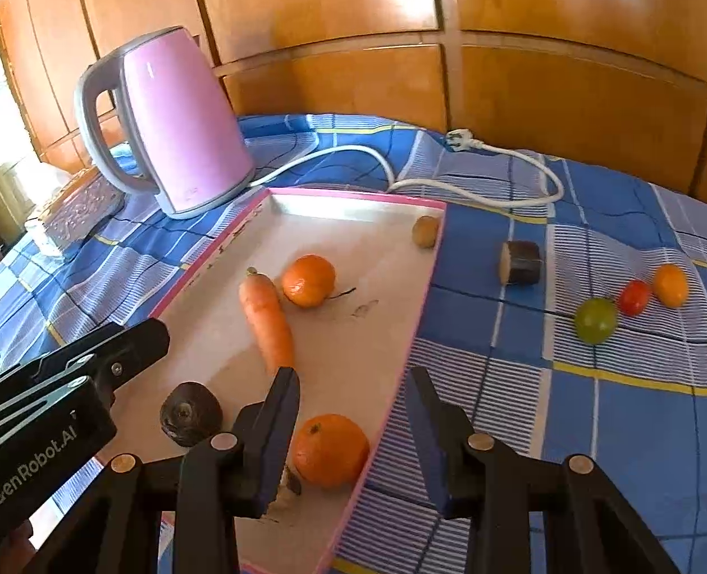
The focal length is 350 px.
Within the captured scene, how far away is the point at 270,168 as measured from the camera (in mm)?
455

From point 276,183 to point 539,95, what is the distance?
361 millimetres

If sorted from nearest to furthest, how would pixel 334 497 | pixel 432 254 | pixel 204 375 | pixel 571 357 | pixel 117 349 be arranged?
pixel 117 349 → pixel 334 497 → pixel 571 357 → pixel 204 375 → pixel 432 254

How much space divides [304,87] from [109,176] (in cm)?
31.2

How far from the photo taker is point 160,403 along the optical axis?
0.208 metres

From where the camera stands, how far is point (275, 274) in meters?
0.290

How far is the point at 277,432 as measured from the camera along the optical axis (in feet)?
0.275

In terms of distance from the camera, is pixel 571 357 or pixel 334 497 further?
pixel 571 357

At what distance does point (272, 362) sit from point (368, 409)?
2.59 inches

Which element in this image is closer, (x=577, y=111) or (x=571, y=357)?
(x=571, y=357)

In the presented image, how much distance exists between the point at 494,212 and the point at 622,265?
0.135 meters

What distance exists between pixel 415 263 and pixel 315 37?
36.9 cm

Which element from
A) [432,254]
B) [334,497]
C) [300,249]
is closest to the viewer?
[334,497]

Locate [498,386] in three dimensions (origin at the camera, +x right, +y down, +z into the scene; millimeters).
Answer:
(90, 62, 194)

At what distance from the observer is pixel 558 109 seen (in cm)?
34.2

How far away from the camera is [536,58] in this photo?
1.016 ft

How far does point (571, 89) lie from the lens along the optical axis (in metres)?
0.315

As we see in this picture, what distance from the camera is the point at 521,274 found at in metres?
0.233

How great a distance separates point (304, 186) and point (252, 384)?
255mm

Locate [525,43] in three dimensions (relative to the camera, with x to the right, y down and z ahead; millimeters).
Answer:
(210, -294, 302)

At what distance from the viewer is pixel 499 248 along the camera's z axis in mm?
278

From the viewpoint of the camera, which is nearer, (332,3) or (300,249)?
(300,249)

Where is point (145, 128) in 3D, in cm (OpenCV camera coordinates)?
(-23.8, -18.1, 31.3)
